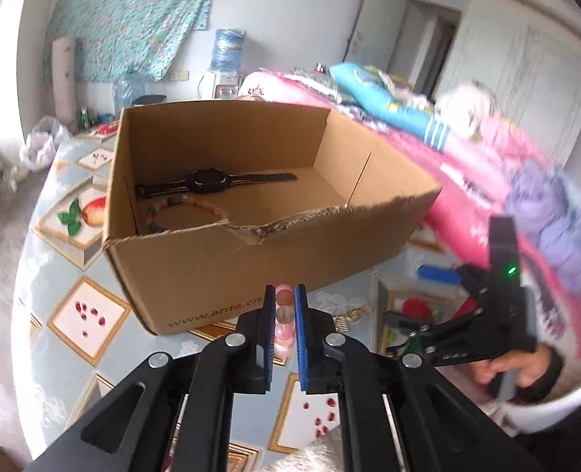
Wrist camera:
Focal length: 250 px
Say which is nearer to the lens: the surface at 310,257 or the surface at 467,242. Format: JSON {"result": "surface at 310,257"}
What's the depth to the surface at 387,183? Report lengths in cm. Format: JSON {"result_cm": 28.7}
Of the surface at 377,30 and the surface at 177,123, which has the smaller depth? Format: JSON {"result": "surface at 177,123"}
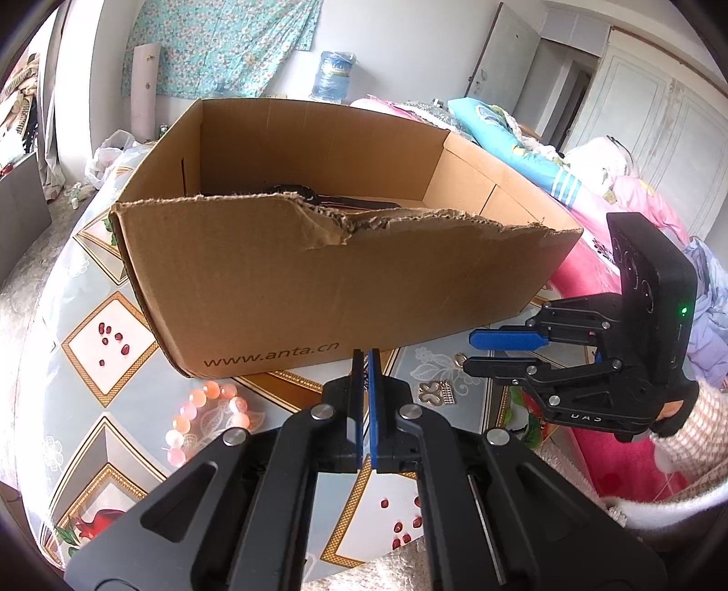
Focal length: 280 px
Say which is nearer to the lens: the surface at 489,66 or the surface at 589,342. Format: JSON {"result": "surface at 589,342"}
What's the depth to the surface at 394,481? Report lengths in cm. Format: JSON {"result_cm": 12.7}
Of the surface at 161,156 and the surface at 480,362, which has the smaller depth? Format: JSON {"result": "surface at 161,156"}
